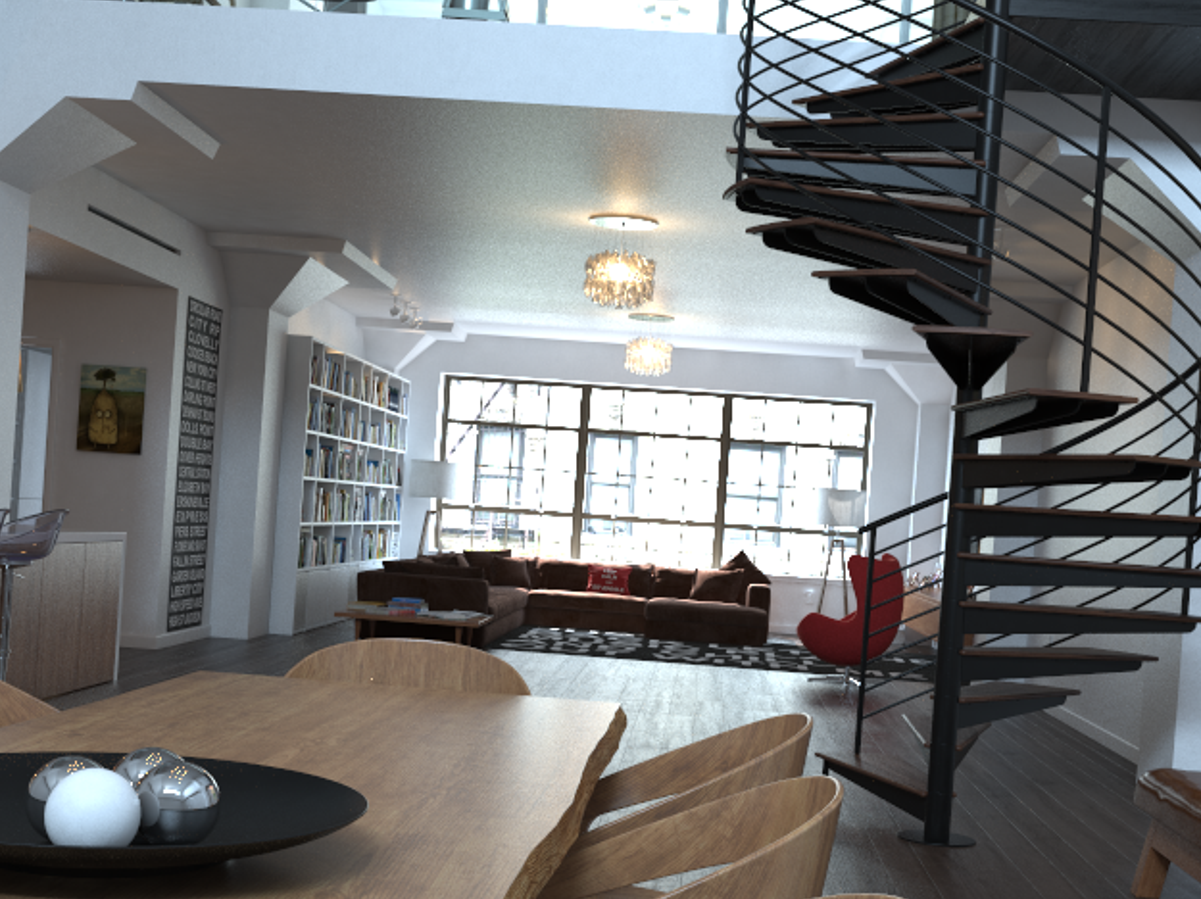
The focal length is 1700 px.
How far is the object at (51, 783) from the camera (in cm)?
192.5
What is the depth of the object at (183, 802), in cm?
190.8
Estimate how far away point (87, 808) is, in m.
1.786
